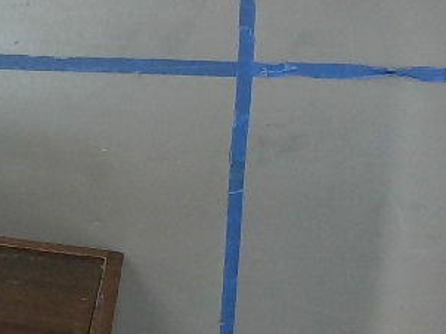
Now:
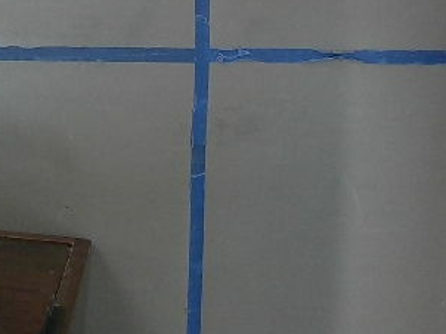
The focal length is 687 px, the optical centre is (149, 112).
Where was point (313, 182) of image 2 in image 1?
[357, 202]
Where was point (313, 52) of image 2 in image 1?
[365, 68]
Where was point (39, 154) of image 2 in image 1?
[71, 166]
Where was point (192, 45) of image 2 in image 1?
[235, 58]
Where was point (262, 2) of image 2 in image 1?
[312, 14]
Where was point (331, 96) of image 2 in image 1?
[382, 115]
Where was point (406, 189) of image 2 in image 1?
out of view
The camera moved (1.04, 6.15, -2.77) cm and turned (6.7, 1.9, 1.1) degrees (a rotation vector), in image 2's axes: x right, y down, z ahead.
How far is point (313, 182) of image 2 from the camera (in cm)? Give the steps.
In image 1: (357, 202)
Lens distortion: small
With the camera's turn undone = (357, 202) rotated by (-6.7, -1.9, -1.1) degrees = (339, 280)
Disparity in y = 280 - 182 = 98 px
Pixels from centre = 280 - 112 = 168 px
Depth = (focal length * move down - pixels from centre * move ahead) / disparity = (687 * 6.15 - 168 * (-2.77)) / 98 = (4225.05 - (-465.36)) / 98 = 4690.41 / 98 = 47.9 cm
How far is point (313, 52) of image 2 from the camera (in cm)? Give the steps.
In image 1: (365, 68)
Lens distortion: small
With the camera's turn undone = (365, 68) rotated by (-6.7, -1.9, -1.1) degrees = (340, 145)
Disparity in y = 145 - 52 = 93 px
Pixels from centre = 145 - 112 = 33 px
Depth = (focal length * move down - pixels from centre * move ahead) / disparity = (687 * 6.15 - 33 * (-2.77)) / 93 = (4225.05 - (-91.41)) / 93 = 4316.46 / 93 = 46.4 cm
